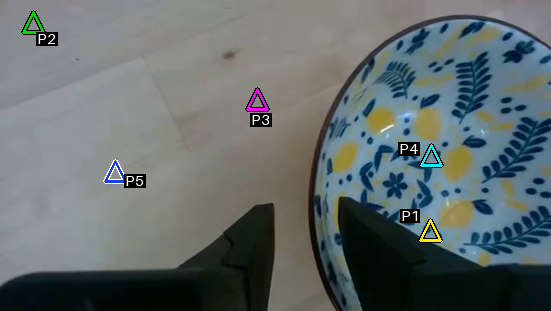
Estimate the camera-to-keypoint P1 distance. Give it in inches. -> 5.2
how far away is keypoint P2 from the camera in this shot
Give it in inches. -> 4.7
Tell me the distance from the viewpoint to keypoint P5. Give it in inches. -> 4.9
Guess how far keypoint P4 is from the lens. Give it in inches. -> 5.1
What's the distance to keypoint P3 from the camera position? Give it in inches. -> 5.6
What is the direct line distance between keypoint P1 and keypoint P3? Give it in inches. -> 4.2
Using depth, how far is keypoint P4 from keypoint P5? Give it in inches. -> 5.7
